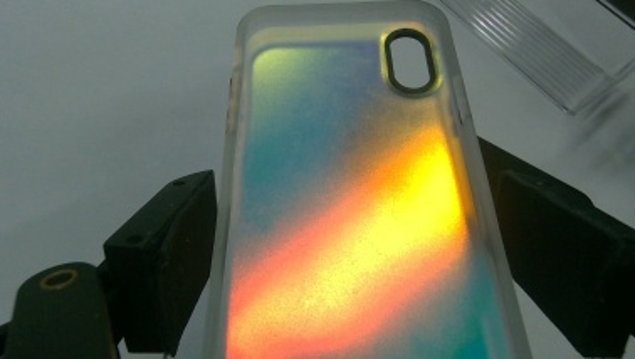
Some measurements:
Kindly provide the distance between the spot at pixel (311, 301) and the case @ (356, 239).
=> 17 millimetres
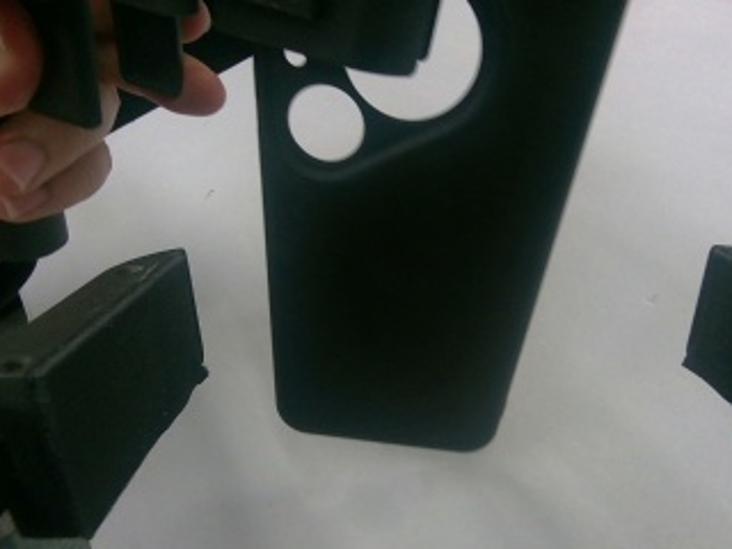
Kindly provide the distance between the spot at pixel (248, 229) and the case @ (406, 255).
=> 211 millimetres
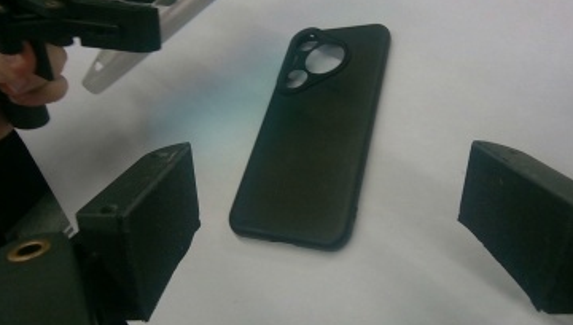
Kindly provide the distance between the spot at pixel (483, 18) and the black case @ (311, 137).
=> 136 millimetres
